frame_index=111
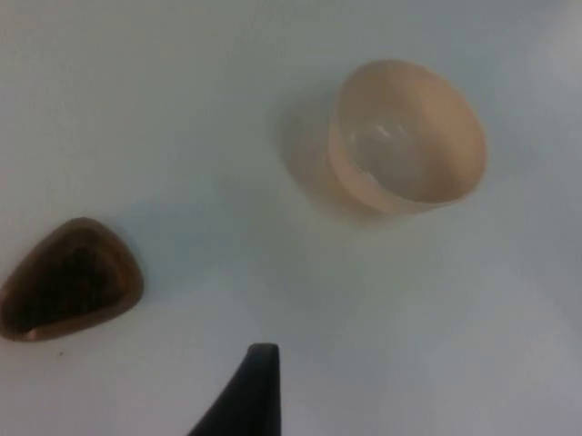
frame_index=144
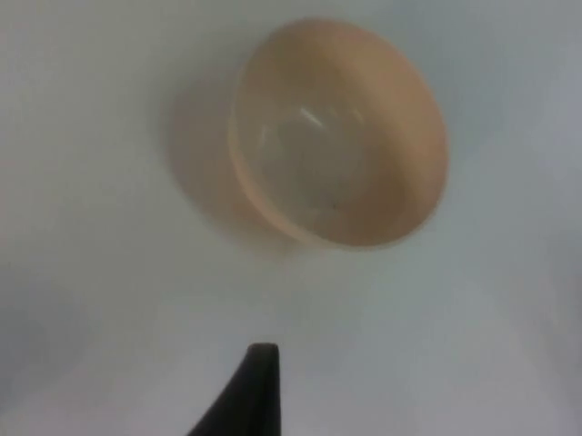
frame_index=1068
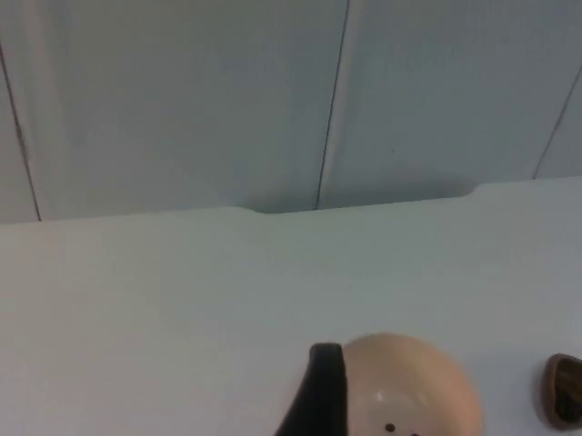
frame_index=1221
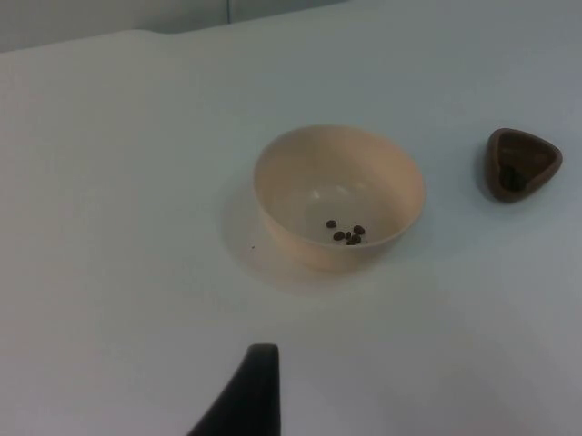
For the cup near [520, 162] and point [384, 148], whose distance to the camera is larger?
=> cup near [520, 162]
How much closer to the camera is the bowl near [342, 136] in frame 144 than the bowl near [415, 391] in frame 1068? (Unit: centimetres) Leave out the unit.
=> 17.1
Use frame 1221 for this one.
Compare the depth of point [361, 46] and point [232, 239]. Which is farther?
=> point [361, 46]
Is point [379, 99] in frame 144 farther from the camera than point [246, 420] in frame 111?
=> Yes
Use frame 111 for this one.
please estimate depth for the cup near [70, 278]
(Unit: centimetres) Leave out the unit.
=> 38.6
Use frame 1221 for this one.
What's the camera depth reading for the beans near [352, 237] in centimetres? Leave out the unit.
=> 50.9
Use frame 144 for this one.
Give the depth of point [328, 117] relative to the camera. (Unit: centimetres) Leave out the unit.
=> 40.7
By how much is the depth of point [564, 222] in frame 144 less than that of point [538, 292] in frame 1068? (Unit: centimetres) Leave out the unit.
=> 26.4
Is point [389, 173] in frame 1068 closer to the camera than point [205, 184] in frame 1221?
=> No
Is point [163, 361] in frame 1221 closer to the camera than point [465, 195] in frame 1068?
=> Yes
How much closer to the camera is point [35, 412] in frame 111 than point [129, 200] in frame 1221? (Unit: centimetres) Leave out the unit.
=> 17.1
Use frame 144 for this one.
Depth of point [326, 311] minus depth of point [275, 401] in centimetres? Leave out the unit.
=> 26.7
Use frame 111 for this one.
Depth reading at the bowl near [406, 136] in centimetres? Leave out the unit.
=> 54.6
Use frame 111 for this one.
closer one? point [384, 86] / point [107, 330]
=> point [107, 330]
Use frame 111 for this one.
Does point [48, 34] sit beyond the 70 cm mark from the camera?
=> No
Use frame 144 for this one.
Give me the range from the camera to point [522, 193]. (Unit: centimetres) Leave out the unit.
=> 47.4
